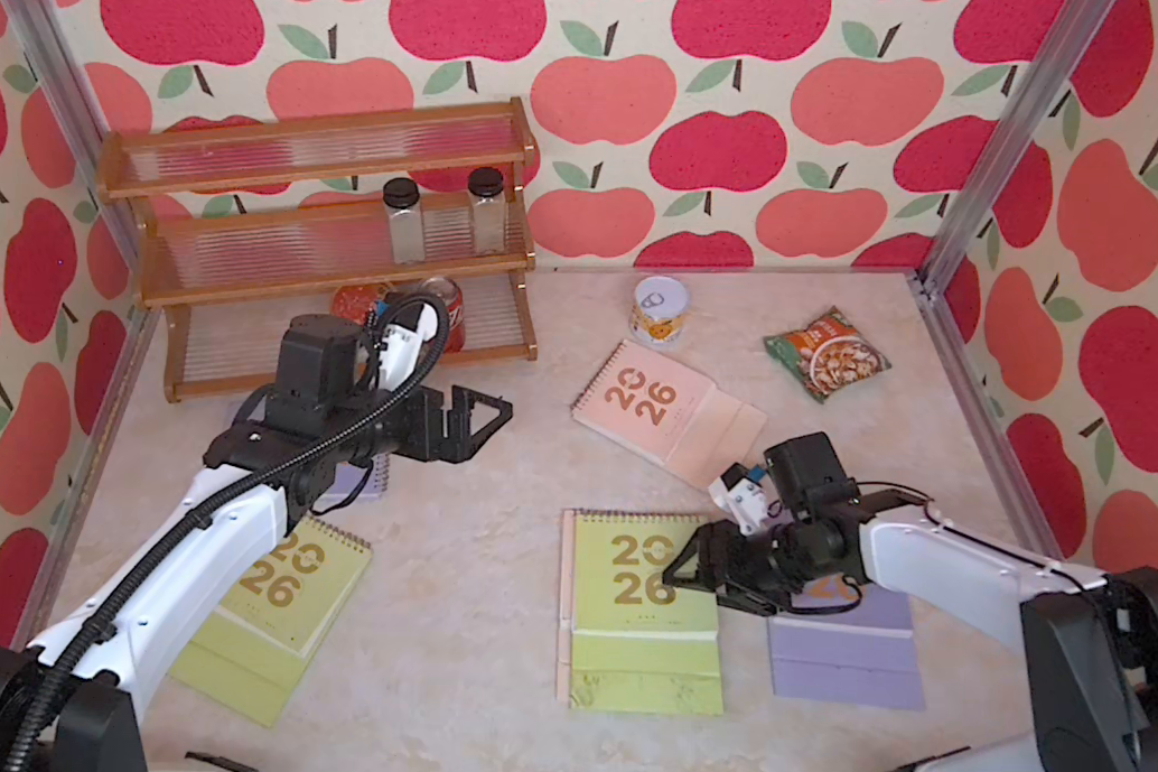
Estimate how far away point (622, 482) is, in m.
1.014
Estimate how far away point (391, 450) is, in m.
0.723
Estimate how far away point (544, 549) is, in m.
0.953
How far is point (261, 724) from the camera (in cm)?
82.6
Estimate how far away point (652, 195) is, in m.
1.170
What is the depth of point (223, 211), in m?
1.189
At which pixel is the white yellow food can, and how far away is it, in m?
(660, 303), 1.113 m
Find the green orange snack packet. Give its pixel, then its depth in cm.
(828, 355), 109.3 cm
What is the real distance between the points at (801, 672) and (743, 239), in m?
0.631
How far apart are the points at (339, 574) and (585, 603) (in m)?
0.274
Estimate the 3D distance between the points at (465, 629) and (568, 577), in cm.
12.6
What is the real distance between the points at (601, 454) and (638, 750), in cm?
34.2
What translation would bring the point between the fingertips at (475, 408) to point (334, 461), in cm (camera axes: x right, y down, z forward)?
-10.6, 2.9, -17.0
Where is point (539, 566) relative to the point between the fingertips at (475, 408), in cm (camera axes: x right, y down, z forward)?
6.9, 18.9, 12.4
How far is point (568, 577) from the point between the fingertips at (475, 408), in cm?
24.0
